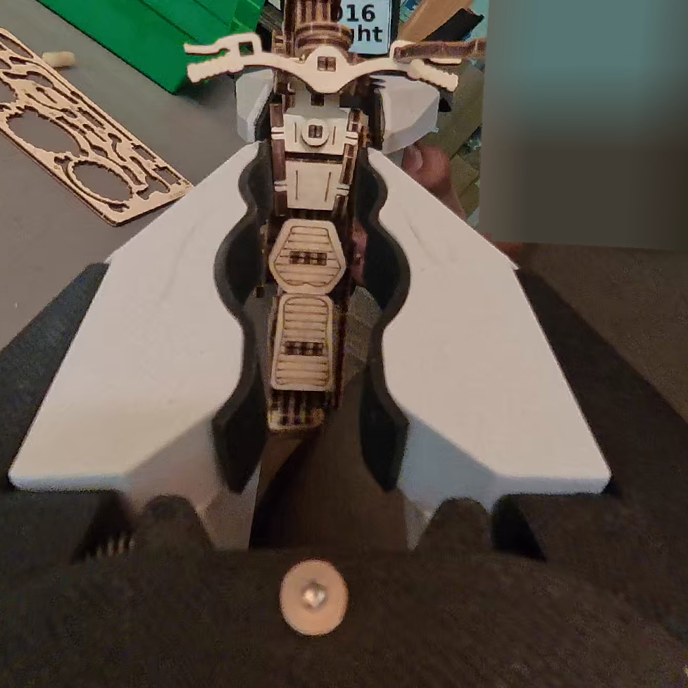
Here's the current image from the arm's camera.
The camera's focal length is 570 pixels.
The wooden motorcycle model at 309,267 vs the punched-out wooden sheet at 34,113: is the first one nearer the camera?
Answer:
yes
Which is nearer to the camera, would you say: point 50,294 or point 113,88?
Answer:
point 50,294
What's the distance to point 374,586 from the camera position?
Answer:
5.8 cm
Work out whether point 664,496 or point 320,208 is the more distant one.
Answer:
point 320,208
